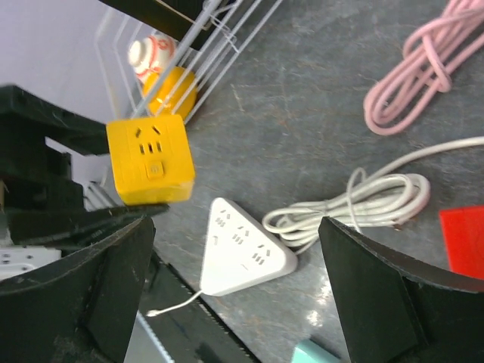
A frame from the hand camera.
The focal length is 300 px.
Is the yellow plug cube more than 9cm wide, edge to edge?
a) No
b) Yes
a

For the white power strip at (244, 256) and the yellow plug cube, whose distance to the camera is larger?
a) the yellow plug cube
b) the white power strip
b

